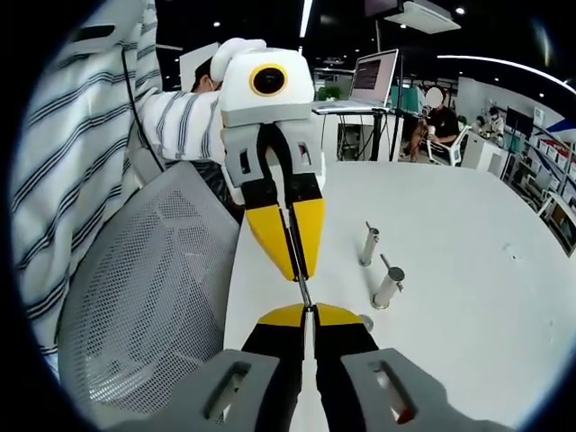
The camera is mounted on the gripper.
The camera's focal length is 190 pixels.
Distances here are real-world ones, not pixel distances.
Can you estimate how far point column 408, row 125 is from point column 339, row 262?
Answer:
I get 238.6 centimetres.
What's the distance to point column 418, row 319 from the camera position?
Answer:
Looks like 18.4 centimetres.
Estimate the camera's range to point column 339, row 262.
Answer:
It's roughly 27.1 centimetres from the lens.
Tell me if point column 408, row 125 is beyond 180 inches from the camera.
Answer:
No
